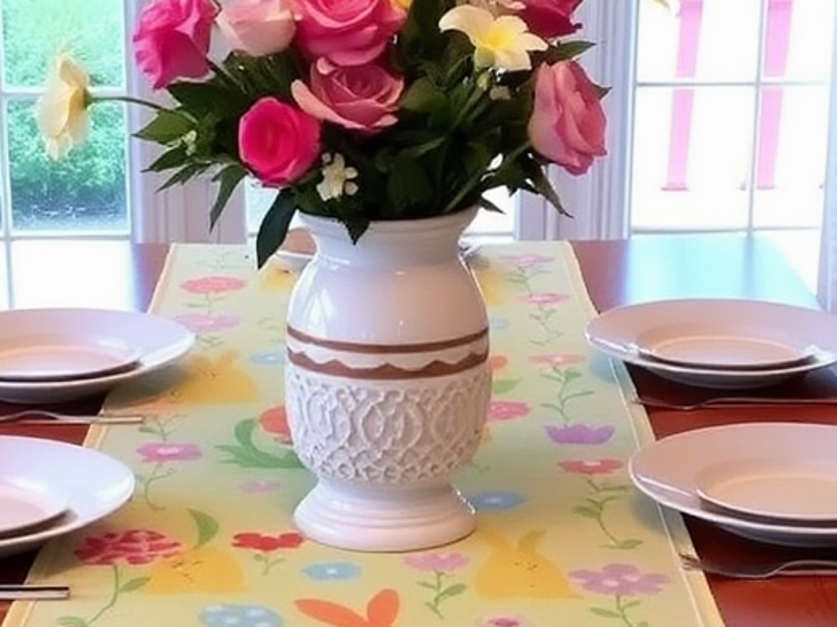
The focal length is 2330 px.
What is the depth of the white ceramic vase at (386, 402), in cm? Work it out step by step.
Opposite edges: (388, 222), (388, 552)
Real span: about 24.7 cm
Span in pixels = 552 - 222 = 330 px
Distance from the camera = focal length * real span / span in pixels = 2330 * 24.7 / 330 = 174.4 cm
